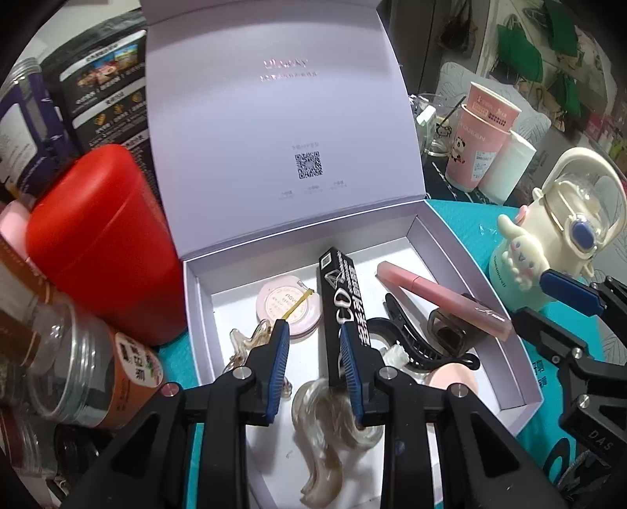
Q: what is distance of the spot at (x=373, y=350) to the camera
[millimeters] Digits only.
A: 94
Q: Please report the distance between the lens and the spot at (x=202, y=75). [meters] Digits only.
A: 0.122
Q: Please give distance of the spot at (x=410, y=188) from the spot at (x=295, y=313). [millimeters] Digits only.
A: 149
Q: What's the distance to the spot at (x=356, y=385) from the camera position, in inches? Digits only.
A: 2.9
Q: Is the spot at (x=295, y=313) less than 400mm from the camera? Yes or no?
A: Yes
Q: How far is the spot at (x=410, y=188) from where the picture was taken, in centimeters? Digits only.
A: 19.8
